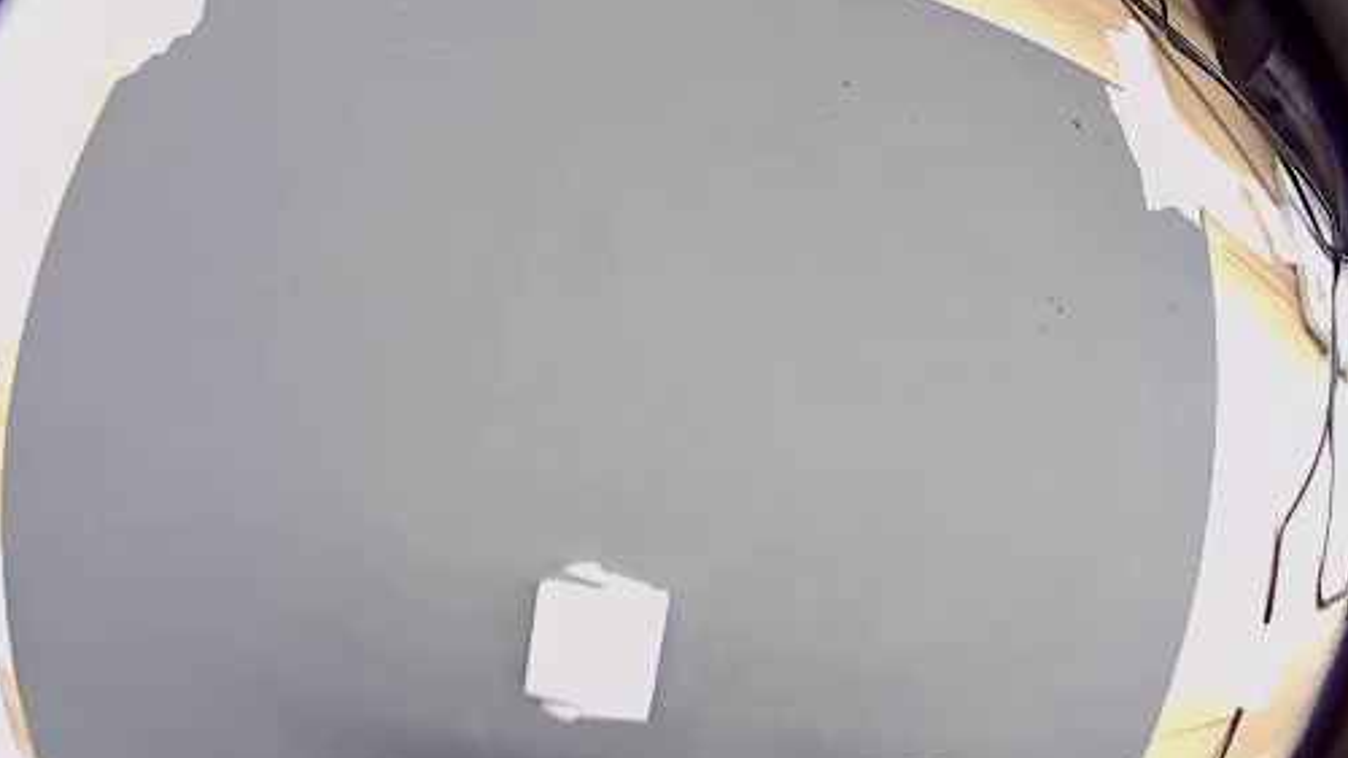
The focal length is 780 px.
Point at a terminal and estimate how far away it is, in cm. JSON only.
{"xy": [594, 648], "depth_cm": 14.7}
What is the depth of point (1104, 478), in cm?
14.4
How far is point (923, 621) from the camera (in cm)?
14.3
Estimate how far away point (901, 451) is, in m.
0.149
